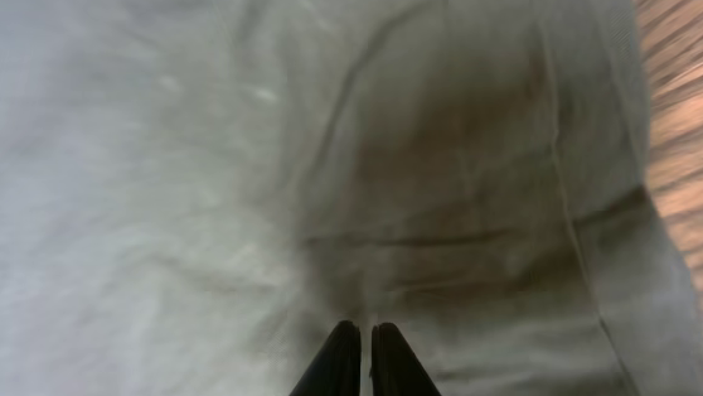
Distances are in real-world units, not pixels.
What's the distance between point (x=488, y=170) and point (x=464, y=99)? Round it.

2 cm

How far is point (x=488, y=170) from me, looking through this camera? Round it.

10 cm

Range to point (x=563, y=337)? Round it.

11 cm

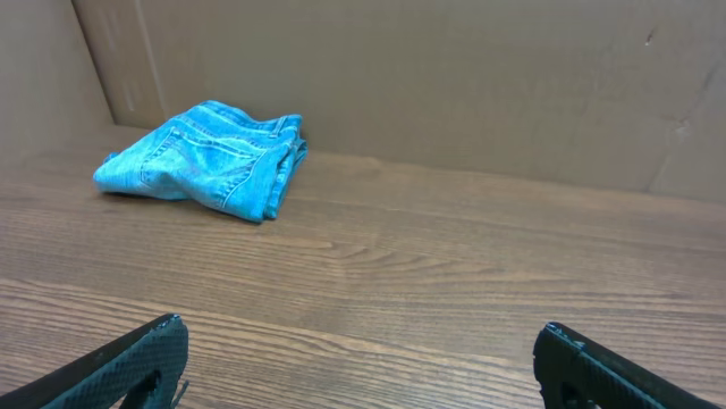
What's the distance between point (x=708, y=184) and point (x=377, y=68)? Round it.

54 cm

How far is point (x=222, y=258) from me, looking through this camera? Round it.

37 cm

Range to point (x=590, y=185)? Round it.

59 cm

